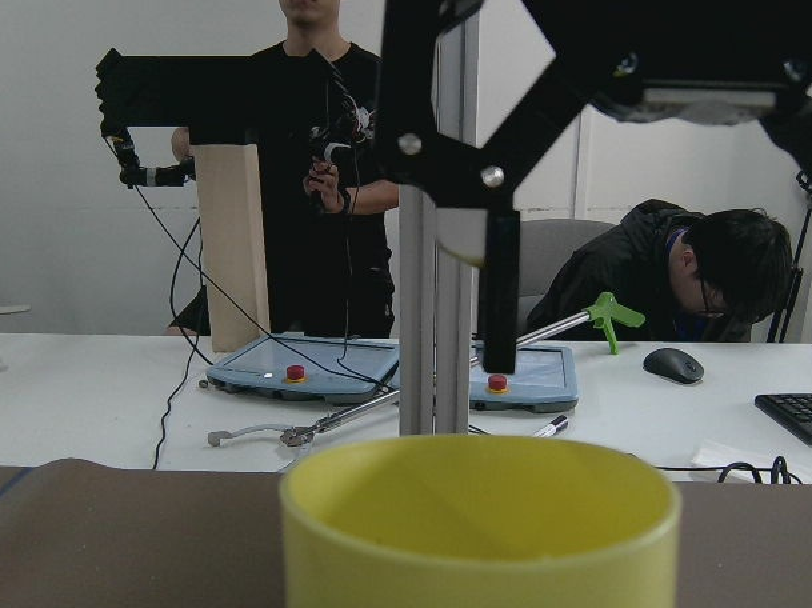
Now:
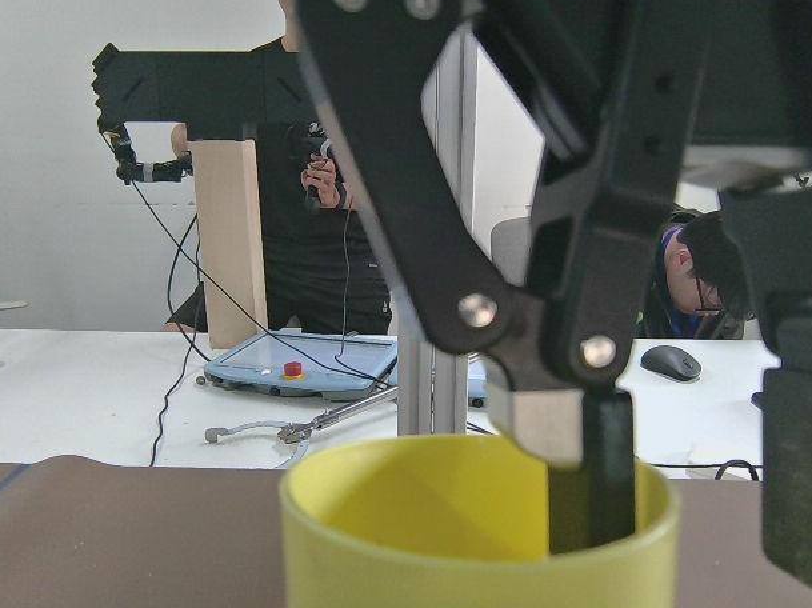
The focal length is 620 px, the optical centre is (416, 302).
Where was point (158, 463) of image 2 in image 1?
[160, 466]
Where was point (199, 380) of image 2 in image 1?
[201, 384]
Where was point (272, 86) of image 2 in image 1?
[274, 90]
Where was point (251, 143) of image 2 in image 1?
[253, 147]
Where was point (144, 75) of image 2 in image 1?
[147, 80]
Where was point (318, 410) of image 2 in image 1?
[320, 413]
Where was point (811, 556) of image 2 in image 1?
moved
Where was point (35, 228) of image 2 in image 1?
[38, 233]
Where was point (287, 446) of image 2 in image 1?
[289, 449]
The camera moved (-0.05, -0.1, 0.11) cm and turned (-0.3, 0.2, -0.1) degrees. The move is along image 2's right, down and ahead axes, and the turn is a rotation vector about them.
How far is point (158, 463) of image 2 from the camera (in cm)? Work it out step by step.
Same point in image 1: (160, 466)
Lens distortion: small
With the camera's turn undone = (160, 466) rotated by (0.3, -0.2, 0.1) degrees = (158, 462)
Disparity in y = 462 - 463 = -1 px, too small to triangulate
Depth ≈ 81.1 cm
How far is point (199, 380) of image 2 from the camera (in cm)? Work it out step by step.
Same point in image 1: (201, 384)
Lens distortion: small
With the camera's turn undone = (201, 384) rotated by (0.3, -0.2, 0.1) degrees = (199, 380)
Disparity in x = 199 - 199 = 0 px, too small to triangulate
Depth ≈ 105.2 cm
